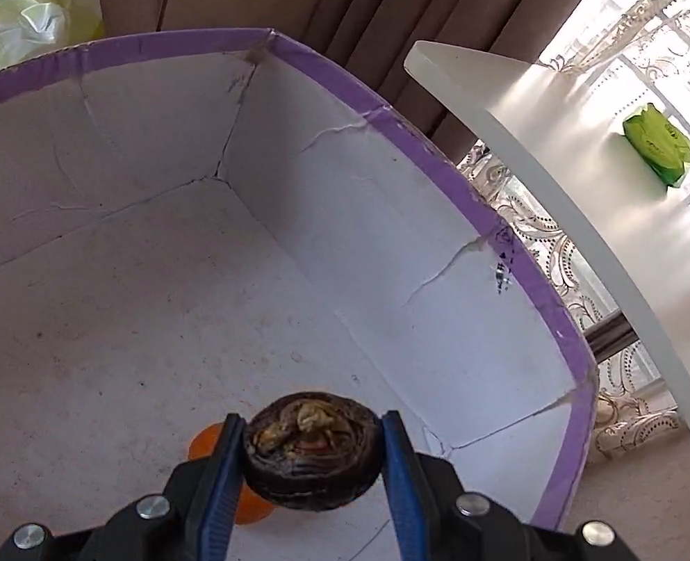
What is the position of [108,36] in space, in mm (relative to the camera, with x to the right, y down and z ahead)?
(-247, -274, 358)

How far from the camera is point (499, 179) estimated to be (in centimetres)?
82.5

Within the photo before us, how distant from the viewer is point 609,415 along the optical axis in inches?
33.25

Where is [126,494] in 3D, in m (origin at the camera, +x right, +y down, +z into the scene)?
(-0.097, 0.094, 0.155)

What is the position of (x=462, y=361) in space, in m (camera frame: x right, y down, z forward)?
(0.062, 0.041, 0.217)

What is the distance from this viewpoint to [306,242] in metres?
0.259

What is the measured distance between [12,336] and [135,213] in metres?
0.105

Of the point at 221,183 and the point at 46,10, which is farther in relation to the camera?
the point at 221,183

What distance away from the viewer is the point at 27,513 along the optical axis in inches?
5.06

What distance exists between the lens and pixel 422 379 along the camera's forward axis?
23.8 cm

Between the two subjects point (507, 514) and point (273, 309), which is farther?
point (273, 309)

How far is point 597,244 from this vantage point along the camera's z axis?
22.1cm

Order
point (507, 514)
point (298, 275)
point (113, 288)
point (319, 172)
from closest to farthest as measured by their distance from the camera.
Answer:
point (507, 514)
point (113, 288)
point (319, 172)
point (298, 275)

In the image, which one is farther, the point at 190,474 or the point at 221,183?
the point at 221,183

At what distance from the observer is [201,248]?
0.802ft

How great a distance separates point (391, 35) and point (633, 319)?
0.564 metres

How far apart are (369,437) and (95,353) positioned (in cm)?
15.3

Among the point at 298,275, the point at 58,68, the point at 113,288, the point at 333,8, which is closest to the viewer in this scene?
the point at 58,68

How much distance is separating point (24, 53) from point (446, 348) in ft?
0.830

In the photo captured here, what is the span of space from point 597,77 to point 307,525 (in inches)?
34.92

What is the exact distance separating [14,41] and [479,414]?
0.991 ft

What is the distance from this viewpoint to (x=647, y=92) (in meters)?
0.637

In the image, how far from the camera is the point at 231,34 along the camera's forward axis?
0.182 metres
